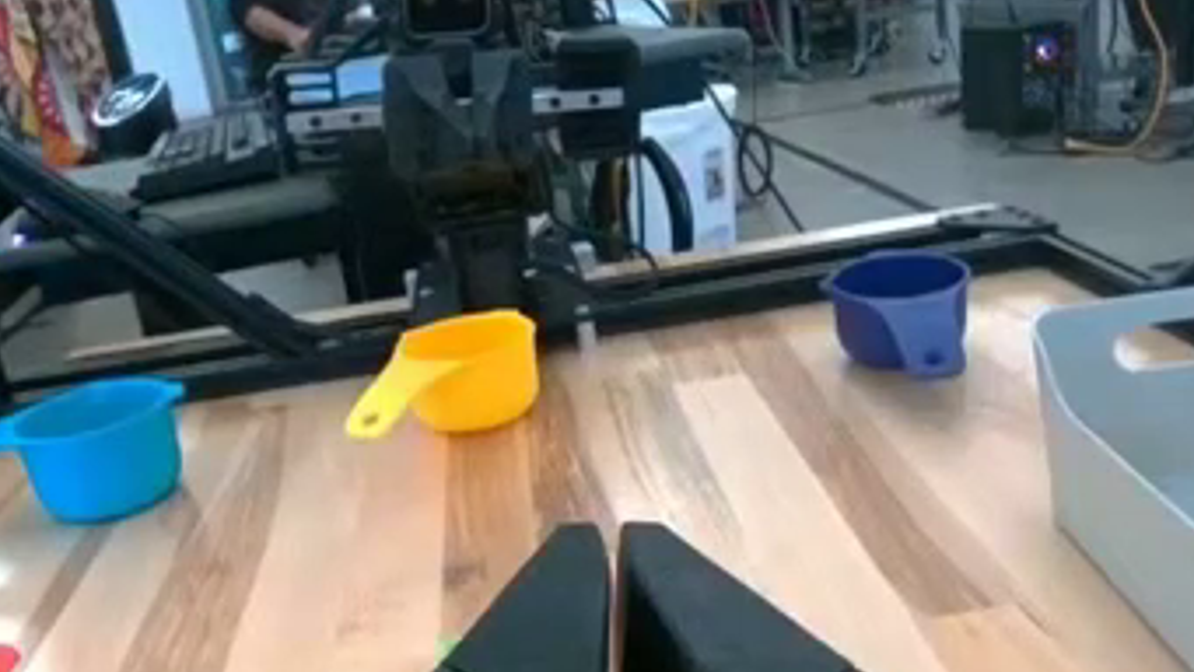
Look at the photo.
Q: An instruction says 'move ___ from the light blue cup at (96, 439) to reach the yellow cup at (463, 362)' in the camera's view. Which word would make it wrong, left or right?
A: left
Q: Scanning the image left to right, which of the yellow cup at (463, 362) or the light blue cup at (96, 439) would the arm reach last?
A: the yellow cup
